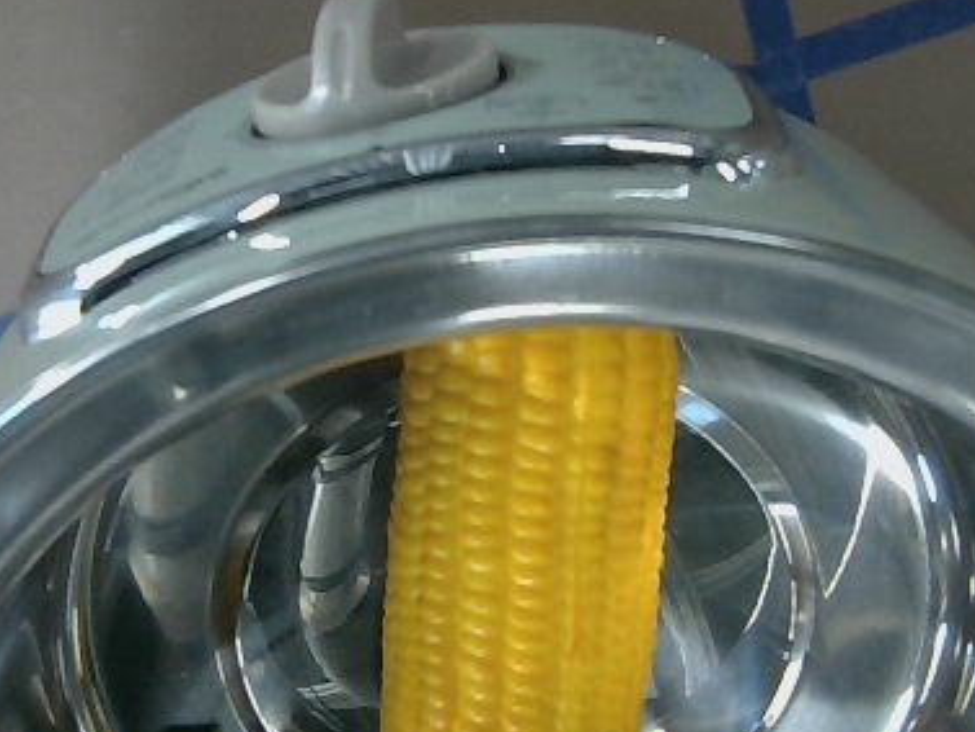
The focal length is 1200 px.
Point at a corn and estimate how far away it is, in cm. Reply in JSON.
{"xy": [536, 430], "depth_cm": 19.9}
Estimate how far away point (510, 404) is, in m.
0.199
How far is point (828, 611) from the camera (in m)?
0.268
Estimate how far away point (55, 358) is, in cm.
15.2
